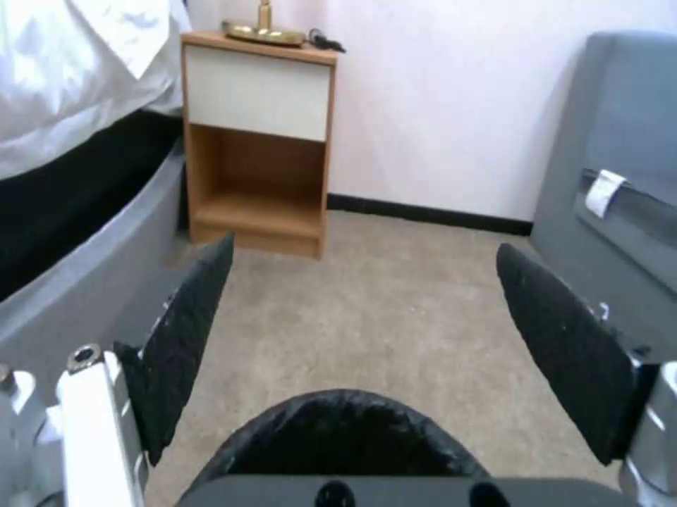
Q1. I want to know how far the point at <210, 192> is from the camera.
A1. 43.5 in

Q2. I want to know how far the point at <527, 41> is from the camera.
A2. 45.6 in

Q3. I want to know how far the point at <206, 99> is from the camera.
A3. 34.9 in

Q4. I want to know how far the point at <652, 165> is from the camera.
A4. 43.0 in

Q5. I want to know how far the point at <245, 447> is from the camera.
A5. 9.8 in

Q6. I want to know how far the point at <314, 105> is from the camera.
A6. 35.5 in

